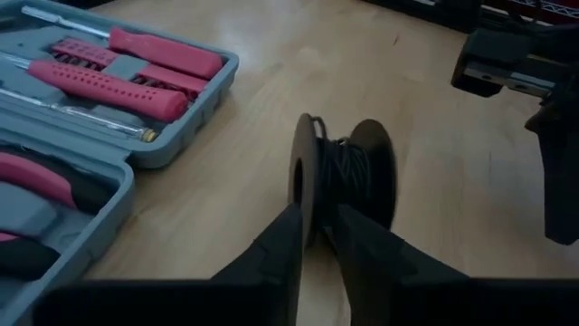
What is the depth gap between the gripper fingertips and the small black spool seen at (348,177), along the approach direction only? Tell me briefly.

Around 1.8 centimetres forward.

how do i move the hand so it points straight at the small black spool seen at (348,177), left/right and up/down
Answer in a sentence.

Jog 1.4 centimetres to the right and 0.9 centimetres up.

